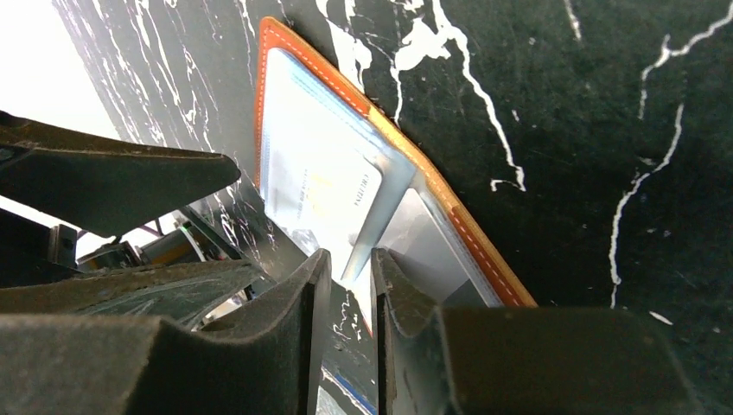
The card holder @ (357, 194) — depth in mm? 140
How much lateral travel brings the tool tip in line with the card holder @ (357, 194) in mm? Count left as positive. -4
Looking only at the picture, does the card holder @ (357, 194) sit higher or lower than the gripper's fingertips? higher
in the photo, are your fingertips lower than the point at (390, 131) yes
